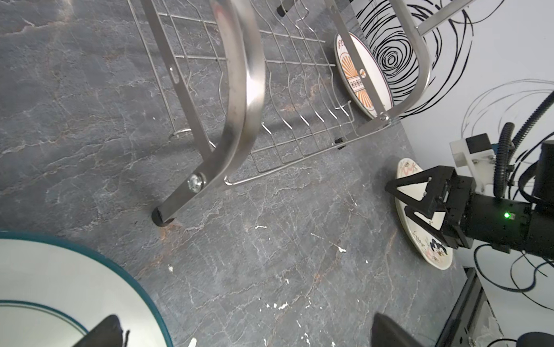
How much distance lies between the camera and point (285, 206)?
310mm

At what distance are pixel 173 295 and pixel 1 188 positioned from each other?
12.7 centimetres

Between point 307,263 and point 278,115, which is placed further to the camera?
point 278,115

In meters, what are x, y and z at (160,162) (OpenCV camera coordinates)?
(-0.101, -0.009, 0.220)

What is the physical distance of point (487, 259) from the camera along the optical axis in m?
0.657

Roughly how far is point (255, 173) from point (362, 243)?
0.651 feet

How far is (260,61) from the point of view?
0.358 feet

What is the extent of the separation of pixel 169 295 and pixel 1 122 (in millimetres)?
156

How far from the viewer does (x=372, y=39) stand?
0.770 metres

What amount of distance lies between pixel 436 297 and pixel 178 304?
47.4 cm

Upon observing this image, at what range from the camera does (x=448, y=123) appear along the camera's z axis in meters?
0.680

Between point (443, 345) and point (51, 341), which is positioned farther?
point (443, 345)

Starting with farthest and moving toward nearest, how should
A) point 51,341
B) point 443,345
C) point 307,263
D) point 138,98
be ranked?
point 443,345
point 307,263
point 138,98
point 51,341

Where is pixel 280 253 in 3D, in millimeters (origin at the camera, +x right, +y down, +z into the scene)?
(2, 79, 282)

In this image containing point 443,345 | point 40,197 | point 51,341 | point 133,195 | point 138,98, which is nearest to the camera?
point 51,341

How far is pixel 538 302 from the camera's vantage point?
616mm

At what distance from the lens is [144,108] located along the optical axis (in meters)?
0.225

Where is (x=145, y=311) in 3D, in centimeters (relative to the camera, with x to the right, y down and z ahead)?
(-8.3, 8.1, 15.9)

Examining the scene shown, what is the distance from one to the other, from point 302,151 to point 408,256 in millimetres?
273

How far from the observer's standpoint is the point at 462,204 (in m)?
0.371

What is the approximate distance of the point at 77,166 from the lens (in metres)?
0.175

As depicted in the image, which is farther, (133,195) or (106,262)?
(133,195)

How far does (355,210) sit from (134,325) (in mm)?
328
